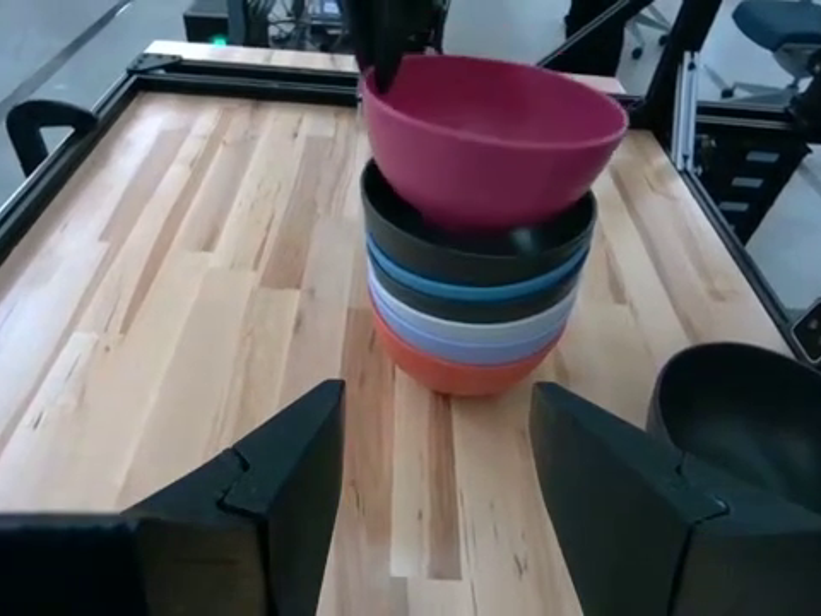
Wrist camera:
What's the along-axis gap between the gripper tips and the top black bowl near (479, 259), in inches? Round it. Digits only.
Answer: 8
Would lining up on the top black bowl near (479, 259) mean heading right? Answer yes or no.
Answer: yes
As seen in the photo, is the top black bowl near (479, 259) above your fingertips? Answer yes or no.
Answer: yes
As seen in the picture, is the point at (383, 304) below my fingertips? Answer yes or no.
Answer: no
